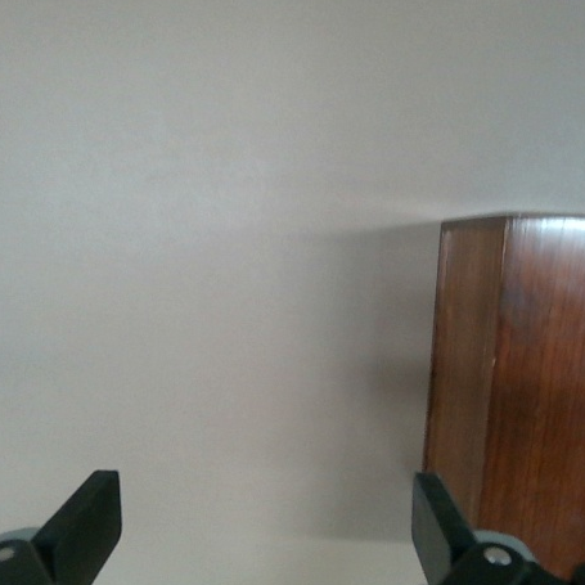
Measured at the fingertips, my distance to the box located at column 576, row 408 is 31.9 centimeters.
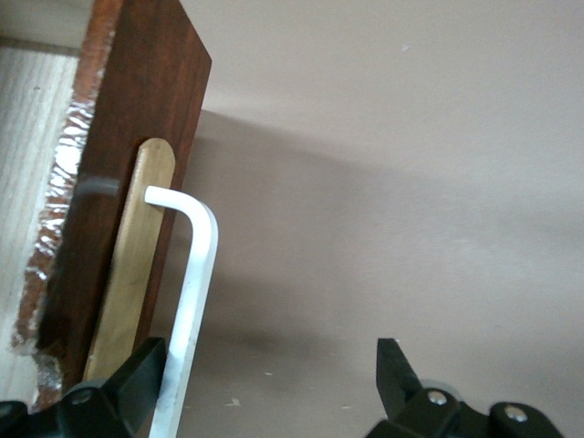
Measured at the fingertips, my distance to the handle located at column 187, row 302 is 4.9 centimeters.
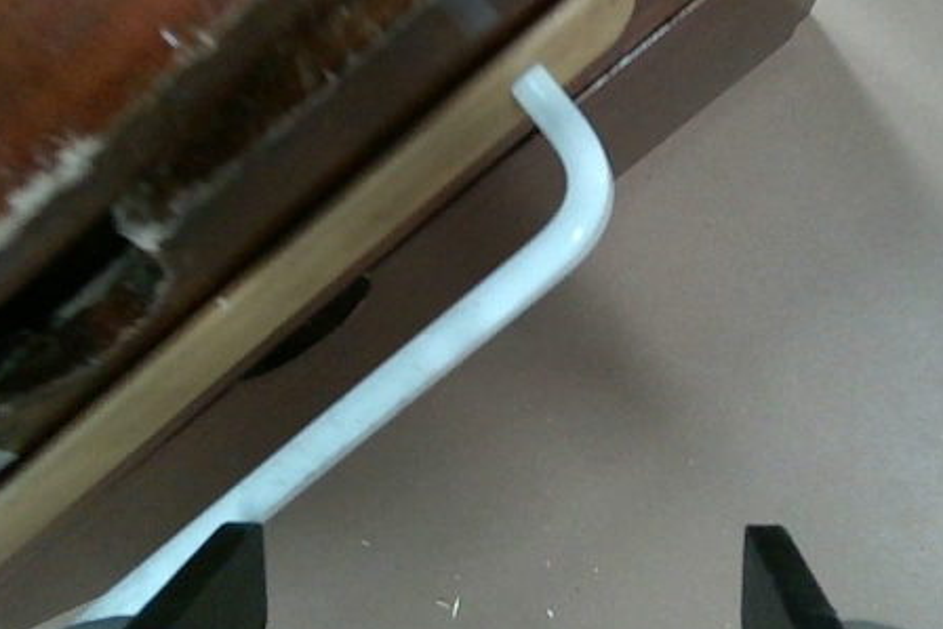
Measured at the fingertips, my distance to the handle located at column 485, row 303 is 5.9 centimeters.
